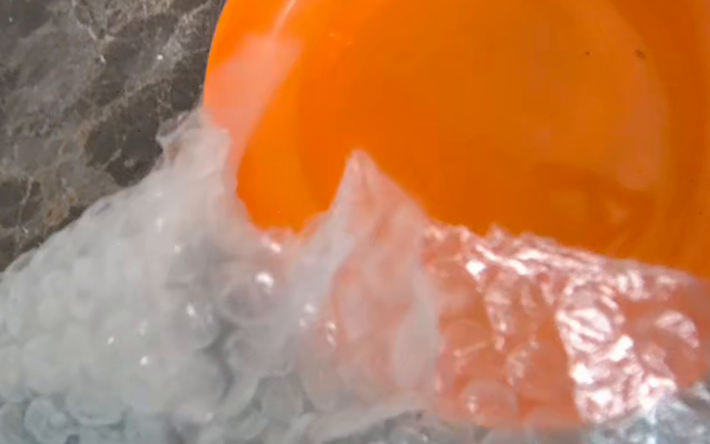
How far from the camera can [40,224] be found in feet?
0.545

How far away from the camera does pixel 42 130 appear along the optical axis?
170mm

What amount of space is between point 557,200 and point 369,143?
5.1 cm

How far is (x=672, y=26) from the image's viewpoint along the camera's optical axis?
173mm

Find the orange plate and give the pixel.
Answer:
(511, 59)

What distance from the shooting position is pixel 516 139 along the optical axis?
0.171 meters

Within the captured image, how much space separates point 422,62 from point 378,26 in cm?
1.6

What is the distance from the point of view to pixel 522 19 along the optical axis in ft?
0.579

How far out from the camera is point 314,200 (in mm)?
159

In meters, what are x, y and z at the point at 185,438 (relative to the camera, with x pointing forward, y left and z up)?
(0.120, 0.035, -0.041)

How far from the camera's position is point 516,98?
17.3 cm

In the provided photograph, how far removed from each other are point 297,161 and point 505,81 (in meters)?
0.063

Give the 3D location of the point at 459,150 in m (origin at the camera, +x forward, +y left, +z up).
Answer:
(0.170, -0.027, 0.019)

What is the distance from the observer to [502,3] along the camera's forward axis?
0.579ft

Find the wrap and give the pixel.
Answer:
[356, 355]

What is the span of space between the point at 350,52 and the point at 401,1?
0.84 inches
